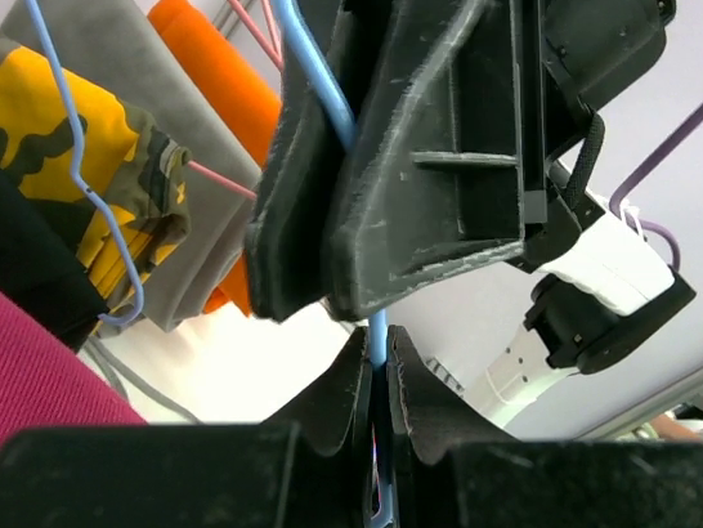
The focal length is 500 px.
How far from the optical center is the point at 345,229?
83mm

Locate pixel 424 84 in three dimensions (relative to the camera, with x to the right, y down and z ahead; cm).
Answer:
(1.4, -3.5, 9.9)

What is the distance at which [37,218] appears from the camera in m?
0.261

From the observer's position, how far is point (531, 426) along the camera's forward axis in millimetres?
964

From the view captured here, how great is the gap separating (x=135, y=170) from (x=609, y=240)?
31.1 cm

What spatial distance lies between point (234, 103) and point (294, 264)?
48.1 centimetres

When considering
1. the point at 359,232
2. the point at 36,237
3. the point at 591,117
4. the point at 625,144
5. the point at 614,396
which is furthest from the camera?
the point at 614,396

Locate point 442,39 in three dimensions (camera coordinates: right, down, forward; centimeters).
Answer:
(1.9, -4.7, 10.5)

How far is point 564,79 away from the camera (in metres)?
0.205

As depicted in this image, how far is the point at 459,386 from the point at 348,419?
0.950 metres

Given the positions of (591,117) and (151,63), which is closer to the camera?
(591,117)

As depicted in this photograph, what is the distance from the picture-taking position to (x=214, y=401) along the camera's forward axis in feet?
1.933

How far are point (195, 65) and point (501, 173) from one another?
19.47 inches

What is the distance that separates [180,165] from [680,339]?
850mm

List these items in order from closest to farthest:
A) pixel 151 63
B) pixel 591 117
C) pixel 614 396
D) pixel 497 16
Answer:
pixel 497 16 < pixel 591 117 < pixel 151 63 < pixel 614 396

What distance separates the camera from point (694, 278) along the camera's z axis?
0.777m

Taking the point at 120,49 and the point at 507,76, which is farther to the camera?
the point at 120,49

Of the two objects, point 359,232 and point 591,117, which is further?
point 591,117

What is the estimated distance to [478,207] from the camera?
0.119 metres

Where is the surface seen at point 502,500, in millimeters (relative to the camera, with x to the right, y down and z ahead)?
(9, 15, 30)

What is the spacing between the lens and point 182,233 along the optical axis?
1.064 feet

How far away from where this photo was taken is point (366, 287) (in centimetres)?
8.5

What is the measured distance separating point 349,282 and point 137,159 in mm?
259
